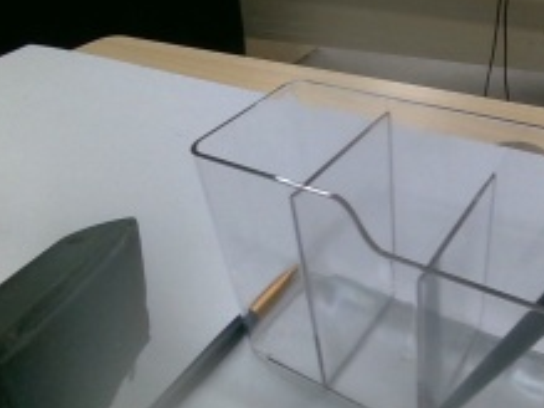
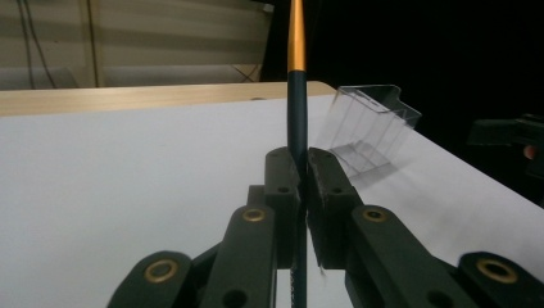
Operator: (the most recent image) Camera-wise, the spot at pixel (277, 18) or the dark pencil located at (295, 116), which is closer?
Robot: the dark pencil located at (295, 116)
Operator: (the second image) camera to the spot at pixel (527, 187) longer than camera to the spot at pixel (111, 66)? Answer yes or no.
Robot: no
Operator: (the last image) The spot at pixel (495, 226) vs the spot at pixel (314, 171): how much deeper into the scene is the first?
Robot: 279 mm
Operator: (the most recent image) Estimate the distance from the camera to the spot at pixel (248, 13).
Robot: 1622 mm
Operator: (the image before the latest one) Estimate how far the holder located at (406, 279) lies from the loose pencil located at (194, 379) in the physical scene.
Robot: 120 mm
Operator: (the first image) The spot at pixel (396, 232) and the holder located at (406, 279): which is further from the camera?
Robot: the spot at pixel (396, 232)
